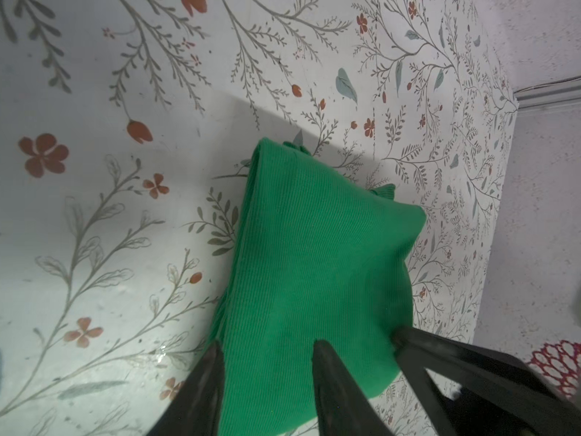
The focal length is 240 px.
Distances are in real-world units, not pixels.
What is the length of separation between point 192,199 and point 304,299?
0.09 meters

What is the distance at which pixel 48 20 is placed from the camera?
93 millimetres

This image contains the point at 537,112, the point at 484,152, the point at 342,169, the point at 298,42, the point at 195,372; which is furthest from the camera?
the point at 537,112

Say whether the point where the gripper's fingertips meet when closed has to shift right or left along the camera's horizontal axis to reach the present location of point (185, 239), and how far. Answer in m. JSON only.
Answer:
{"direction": "left", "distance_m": 0.054}

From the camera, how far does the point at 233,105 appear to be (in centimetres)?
14.8

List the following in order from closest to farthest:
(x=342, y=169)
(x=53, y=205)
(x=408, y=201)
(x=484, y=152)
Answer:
(x=53, y=205) < (x=342, y=169) < (x=408, y=201) < (x=484, y=152)

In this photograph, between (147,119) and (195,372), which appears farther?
(147,119)

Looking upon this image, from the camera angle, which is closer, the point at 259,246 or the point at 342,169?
the point at 259,246

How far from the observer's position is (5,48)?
86 millimetres

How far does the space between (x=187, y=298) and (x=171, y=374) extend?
4.4cm

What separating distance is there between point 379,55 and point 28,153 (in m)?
0.26

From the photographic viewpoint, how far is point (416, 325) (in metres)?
0.35

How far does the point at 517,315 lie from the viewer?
0.56 metres

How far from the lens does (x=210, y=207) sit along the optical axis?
0.15 m

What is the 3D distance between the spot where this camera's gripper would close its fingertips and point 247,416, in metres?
0.07

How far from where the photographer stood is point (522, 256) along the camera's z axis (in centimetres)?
56.7

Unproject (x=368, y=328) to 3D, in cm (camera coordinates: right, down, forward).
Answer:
(5.5, 7.4, 18.0)

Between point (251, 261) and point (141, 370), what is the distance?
85 mm

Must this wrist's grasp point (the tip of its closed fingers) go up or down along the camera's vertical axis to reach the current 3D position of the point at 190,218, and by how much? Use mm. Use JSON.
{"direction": "up", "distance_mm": 50}

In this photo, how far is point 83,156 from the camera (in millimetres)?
105

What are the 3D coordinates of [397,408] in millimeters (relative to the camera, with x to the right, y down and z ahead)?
(145, 243, 346)

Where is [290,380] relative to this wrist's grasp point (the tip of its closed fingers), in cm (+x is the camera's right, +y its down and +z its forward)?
(0.7, 4.3, 5.6)

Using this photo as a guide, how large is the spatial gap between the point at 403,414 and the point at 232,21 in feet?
1.54

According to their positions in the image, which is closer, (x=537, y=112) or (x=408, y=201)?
(x=408, y=201)

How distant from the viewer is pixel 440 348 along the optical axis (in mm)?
169

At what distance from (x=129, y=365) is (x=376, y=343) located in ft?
0.52

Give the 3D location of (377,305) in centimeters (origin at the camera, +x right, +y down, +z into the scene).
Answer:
(6.4, 6.1, 18.6)
